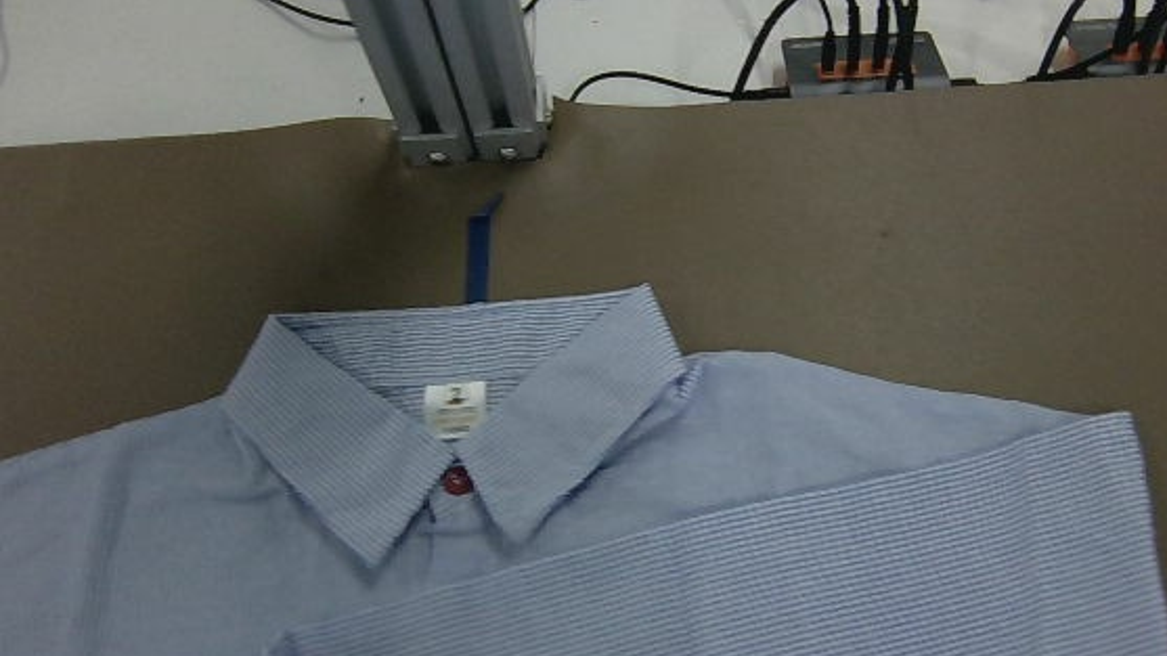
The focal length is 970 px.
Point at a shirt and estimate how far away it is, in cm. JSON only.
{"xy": [170, 541], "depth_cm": 38.8}
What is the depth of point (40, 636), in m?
0.373
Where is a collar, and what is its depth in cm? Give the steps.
Position in the image: (593, 359)
Opposite edges: (255, 445), (640, 416)
Size in pixels = sqrt((640 - 255)^2 + (445 - 416)^2) = 386 px
Actual size: about 16.0 cm
Distance = focal length * actual size / size in pixels = 970 * 16.0 / 386 = 40.2 cm
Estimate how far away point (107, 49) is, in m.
0.631
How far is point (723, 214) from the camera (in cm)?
44.6
